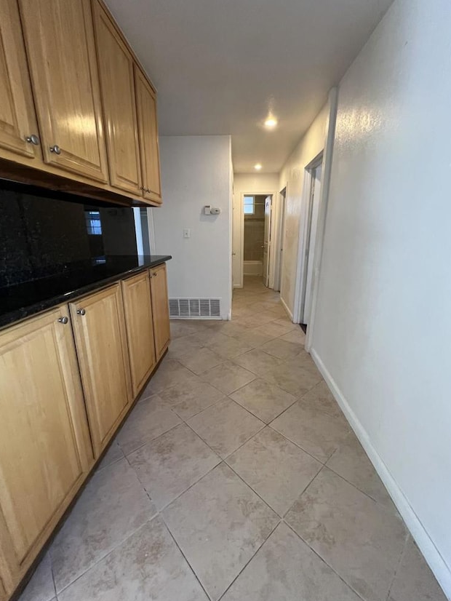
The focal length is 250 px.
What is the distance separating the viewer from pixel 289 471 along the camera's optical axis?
1317mm

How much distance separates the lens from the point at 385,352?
128 centimetres

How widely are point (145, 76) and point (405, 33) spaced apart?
1.69 meters

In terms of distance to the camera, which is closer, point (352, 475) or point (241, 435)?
point (352, 475)

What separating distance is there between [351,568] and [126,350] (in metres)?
1.45

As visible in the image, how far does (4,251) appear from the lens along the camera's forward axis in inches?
48.9

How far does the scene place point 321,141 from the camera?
2.33 meters

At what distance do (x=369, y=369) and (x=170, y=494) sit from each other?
1249 mm

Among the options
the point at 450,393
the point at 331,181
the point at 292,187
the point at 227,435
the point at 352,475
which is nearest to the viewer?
the point at 450,393

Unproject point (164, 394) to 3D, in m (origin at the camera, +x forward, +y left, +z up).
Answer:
(1.94, 0.48, -0.74)

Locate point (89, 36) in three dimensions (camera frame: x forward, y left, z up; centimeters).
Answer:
(122, 68, 133)

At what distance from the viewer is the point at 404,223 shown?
115cm

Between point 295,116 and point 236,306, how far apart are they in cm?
276

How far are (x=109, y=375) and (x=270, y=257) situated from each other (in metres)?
4.60

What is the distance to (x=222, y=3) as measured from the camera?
1250mm

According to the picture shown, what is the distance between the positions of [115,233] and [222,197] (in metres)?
1.52

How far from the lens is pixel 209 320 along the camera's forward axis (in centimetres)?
362

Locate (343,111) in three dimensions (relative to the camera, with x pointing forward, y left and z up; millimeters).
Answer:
(1817, -888, 1420)

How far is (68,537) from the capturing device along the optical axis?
104cm

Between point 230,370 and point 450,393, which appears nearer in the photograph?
point 450,393

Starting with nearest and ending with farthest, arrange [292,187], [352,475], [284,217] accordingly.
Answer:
[352,475] → [292,187] → [284,217]

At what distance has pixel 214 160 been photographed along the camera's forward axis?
3145mm

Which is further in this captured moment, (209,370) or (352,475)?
(209,370)
